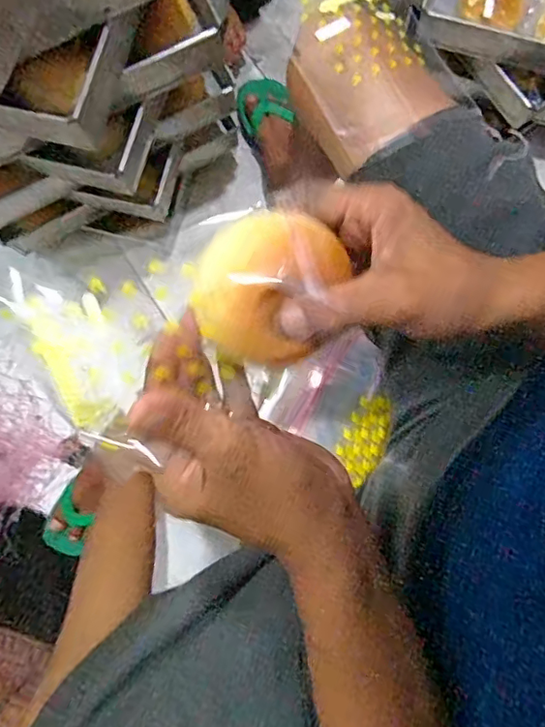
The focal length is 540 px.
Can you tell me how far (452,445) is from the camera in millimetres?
429

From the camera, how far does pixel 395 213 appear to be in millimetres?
282

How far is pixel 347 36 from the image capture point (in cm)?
42.0

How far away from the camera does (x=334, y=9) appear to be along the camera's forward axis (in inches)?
17.03

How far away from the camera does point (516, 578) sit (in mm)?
380

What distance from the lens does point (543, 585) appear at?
0.374m

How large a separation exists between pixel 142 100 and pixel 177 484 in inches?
20.51

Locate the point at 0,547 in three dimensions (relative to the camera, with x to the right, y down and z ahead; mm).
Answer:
(-418, 268, 896)

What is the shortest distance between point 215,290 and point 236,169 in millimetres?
777

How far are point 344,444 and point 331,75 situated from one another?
33.2 cm

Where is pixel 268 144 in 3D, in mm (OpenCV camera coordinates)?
(-5, -407, 937)

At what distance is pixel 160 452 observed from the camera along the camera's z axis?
30.6cm

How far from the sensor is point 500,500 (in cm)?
40.4

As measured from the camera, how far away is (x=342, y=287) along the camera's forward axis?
276 millimetres

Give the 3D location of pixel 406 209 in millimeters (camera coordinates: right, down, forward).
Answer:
(73, -88, 285)
